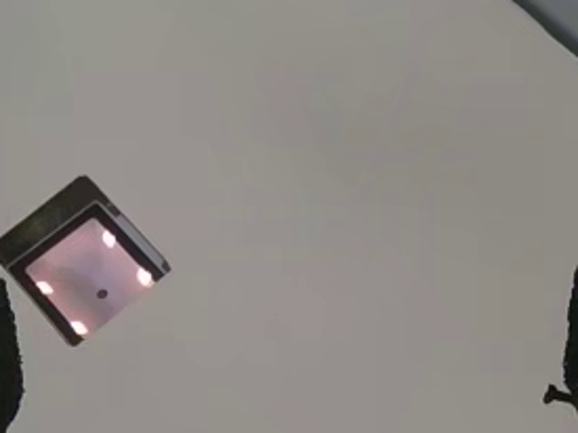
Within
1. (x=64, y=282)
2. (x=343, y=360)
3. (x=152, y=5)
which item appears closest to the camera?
(x=343, y=360)

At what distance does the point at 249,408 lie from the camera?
12.60 inches

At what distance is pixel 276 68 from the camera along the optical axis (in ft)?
1.289

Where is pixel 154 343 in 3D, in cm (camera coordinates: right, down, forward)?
(-5.4, 5.2, 33.6)

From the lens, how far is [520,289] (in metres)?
0.333

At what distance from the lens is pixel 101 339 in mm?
339

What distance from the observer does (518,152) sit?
36.2 cm

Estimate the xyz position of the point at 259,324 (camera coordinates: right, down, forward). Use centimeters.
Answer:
(-1.2, 4.4, 33.6)

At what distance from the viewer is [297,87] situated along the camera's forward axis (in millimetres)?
387

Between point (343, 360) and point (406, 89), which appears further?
point (406, 89)

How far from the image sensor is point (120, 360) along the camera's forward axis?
13.15 inches

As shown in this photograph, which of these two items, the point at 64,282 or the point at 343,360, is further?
the point at 64,282

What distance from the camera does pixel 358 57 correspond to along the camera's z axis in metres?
0.392

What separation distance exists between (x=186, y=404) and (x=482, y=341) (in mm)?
120

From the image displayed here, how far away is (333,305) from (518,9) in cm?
17.5

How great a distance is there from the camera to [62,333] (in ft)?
1.121

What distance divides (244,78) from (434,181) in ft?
0.332

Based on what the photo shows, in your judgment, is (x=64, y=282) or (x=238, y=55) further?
(x=238, y=55)

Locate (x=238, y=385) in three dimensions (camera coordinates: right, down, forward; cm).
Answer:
(-2.0, 6.7, 32.5)

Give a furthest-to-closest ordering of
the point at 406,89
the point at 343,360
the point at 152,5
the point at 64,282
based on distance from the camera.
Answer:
the point at 152,5 > the point at 406,89 > the point at 64,282 > the point at 343,360

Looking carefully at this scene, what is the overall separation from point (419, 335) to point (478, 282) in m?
0.034

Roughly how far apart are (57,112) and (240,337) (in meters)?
0.141

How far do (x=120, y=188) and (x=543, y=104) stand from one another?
192 millimetres
